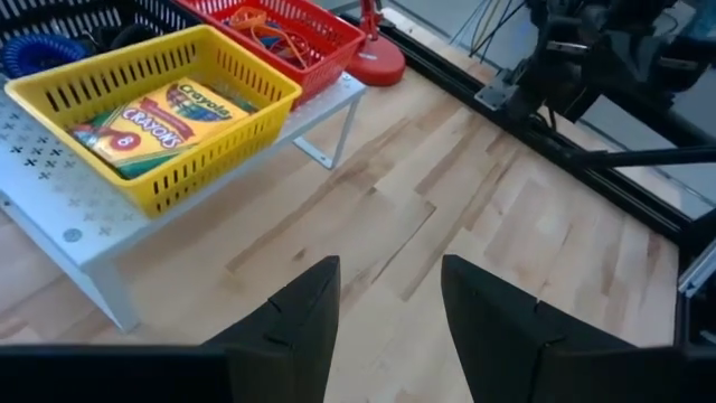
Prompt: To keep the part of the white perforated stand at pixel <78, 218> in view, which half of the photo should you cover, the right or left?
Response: right

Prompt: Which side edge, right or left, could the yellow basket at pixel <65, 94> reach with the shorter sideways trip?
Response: left

